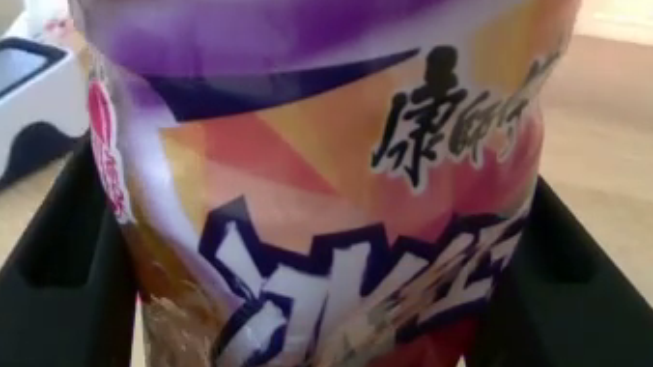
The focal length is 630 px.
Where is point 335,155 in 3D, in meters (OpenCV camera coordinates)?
(0.001, -0.003, 0.065)

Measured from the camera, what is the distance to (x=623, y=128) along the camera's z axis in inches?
16.57

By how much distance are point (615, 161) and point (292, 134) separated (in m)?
0.374

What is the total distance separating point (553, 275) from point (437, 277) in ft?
0.070

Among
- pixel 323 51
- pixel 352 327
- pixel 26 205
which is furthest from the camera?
pixel 26 205

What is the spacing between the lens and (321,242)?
7.0 centimetres

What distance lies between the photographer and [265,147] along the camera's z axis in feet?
0.210

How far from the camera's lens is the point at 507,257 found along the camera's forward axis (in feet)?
0.287

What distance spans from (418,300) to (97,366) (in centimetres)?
3.8

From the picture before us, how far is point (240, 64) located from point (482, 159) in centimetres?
2.9

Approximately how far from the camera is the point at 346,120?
6.3cm

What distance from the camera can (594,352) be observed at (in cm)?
7.7

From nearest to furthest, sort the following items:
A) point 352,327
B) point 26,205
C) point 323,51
point 323,51 < point 352,327 < point 26,205

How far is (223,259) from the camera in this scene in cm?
7.3

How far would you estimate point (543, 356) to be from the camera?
77 mm

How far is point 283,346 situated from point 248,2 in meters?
0.043

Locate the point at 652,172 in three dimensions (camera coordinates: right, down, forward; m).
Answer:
(0.181, -0.008, 0.383)

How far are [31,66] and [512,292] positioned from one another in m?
0.414

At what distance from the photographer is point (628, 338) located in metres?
0.079

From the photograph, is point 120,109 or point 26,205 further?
point 26,205

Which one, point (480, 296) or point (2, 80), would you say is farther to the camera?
point (2, 80)

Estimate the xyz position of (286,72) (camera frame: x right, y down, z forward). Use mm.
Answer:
(-4, -11, 59)

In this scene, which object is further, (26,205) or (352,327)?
(26,205)
